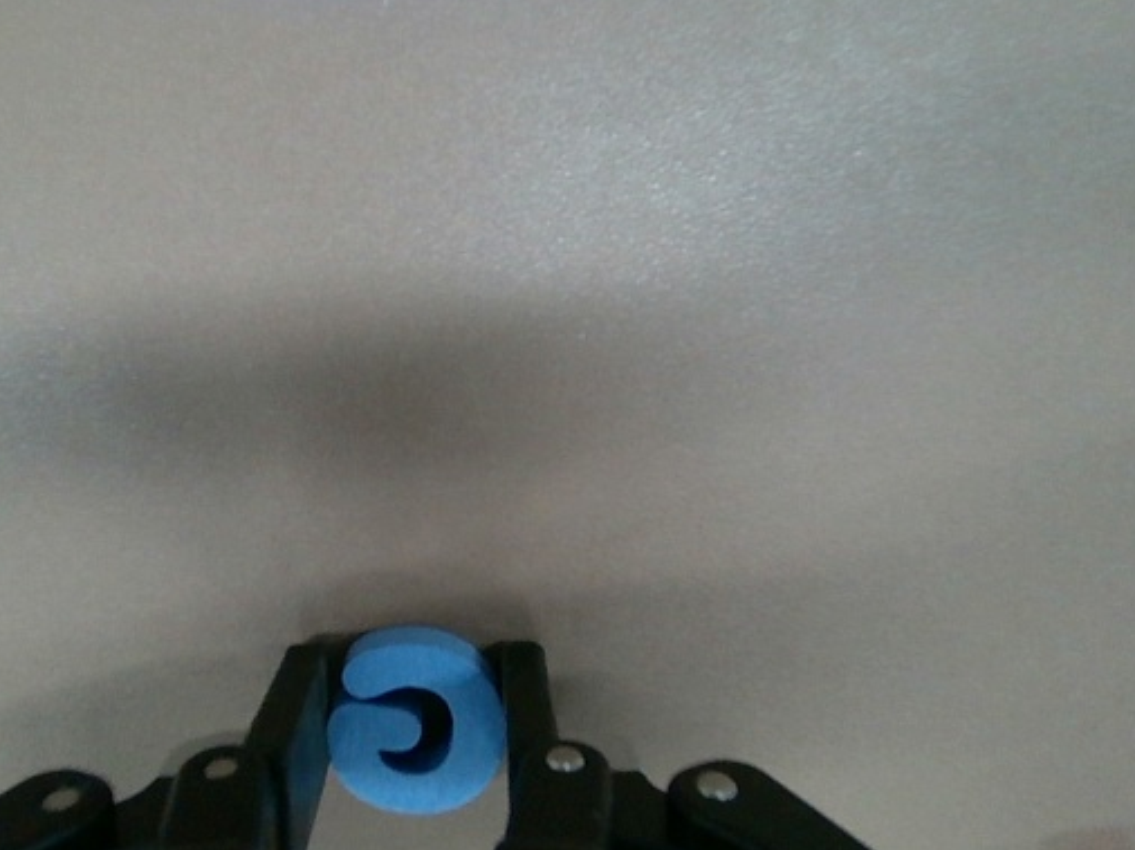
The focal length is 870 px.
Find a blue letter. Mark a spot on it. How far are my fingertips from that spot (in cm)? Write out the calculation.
Where the fingertips would meet: at (414, 689), depth ≈ 16.4 cm
Blue letter: at (411, 725), depth ≈ 15.1 cm
Ahead = object depth − fingertip depth = 15.1 − 16.4 = -1.3 cm
Right of the fingertips ≈ 0.0 cm
Down from the fingertips ≈ 0.2 cm
Distance = √(ahead² + right² + down²) = √((-1.3)² + 0.0² + 0.2²) = 1.3 cm
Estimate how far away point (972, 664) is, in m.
0.153
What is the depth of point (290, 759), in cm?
12.6
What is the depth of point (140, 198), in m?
0.151
